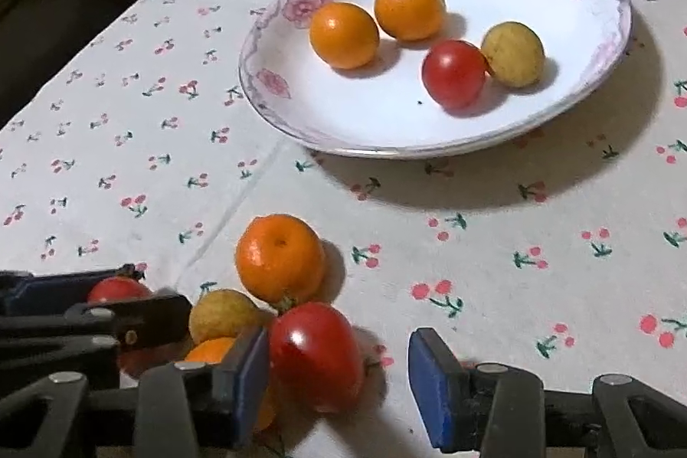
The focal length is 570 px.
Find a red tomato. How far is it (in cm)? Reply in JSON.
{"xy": [316, 358], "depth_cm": 17.1}
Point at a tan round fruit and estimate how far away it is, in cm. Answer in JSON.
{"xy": [512, 50], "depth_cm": 22.5}
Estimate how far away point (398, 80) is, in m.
0.27
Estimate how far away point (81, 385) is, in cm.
8.2
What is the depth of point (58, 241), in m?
0.28
